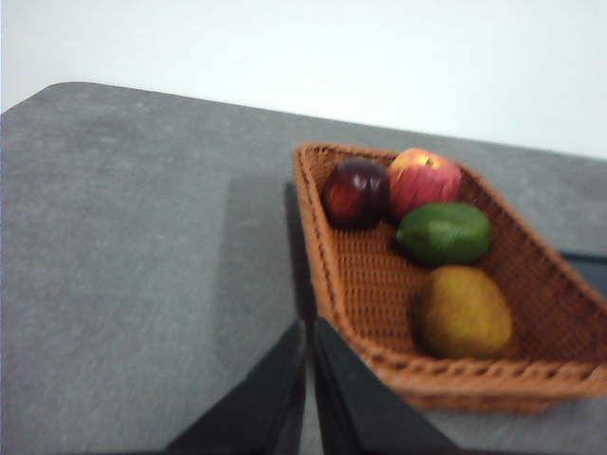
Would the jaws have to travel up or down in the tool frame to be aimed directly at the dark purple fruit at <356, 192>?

Down

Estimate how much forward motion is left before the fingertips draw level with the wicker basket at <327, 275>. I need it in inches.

Roughly 4.8 inches

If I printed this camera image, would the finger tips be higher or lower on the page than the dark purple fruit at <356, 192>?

Lower

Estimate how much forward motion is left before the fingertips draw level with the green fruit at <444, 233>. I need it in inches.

Roughly 8.6 inches

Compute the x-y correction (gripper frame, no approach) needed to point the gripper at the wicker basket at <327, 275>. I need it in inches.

Right: 0.3 inches / down: 1.7 inches

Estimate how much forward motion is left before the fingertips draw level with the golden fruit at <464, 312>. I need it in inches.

Roughly 4.8 inches

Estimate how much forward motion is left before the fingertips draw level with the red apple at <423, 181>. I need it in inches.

Roughly 10.7 inches

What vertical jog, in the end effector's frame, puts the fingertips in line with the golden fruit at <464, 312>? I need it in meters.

Down: 0.069 meters

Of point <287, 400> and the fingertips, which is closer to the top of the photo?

The fingertips

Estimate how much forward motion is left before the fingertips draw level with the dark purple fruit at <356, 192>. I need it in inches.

Roughly 10.1 inches

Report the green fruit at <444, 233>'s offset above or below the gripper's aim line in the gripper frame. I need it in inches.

Down: 2.2 inches

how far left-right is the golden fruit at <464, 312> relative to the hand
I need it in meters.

Right: 0.092 meters

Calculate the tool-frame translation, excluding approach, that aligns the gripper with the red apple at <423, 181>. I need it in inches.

Right: 3.9 inches / down: 1.0 inches

